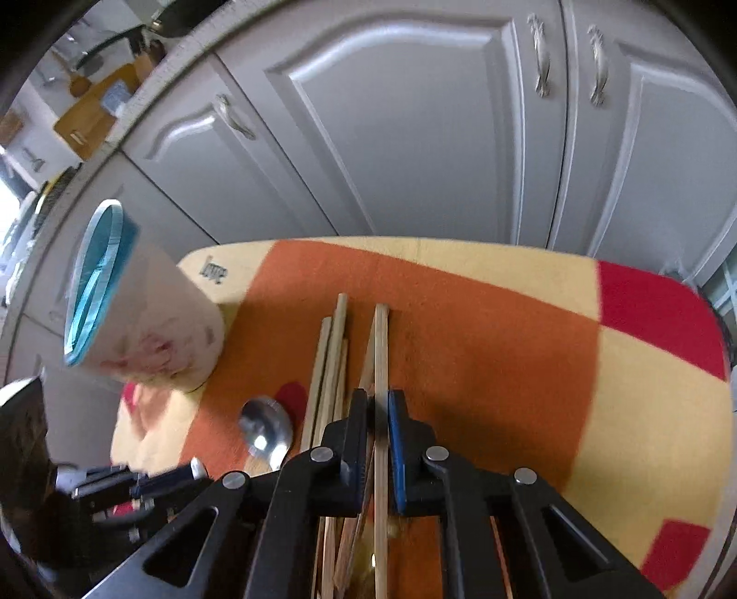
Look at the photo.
Would you say the spot at (353, 233) or the spot at (197, 368) is farther from the camera? The spot at (353, 233)
What distance separates the spot at (164, 245) from the camera? About 61.4 cm
How far is the spot at (162, 189) away from the spot at (197, 368)? About 68.7 cm
which one closer to camera, the spot at (156, 469) or the spot at (566, 478)? The spot at (566, 478)
